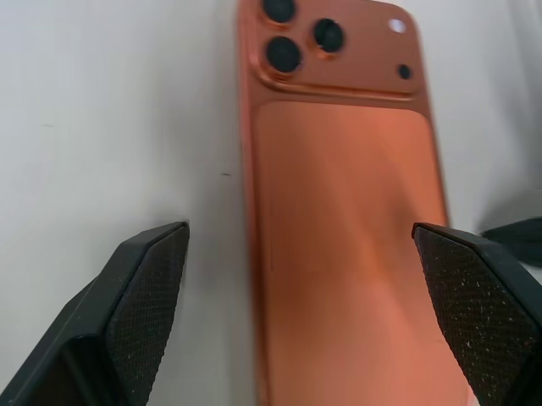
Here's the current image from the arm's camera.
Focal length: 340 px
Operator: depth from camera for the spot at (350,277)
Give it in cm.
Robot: 10.0
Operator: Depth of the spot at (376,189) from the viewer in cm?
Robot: 11.1
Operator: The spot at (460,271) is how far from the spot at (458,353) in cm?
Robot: 1.9
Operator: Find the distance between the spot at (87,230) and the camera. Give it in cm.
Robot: 9.3
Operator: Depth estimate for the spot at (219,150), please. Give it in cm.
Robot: 10.7
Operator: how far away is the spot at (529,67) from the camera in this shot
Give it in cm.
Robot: 17.2
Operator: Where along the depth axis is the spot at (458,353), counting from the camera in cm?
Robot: 7.7
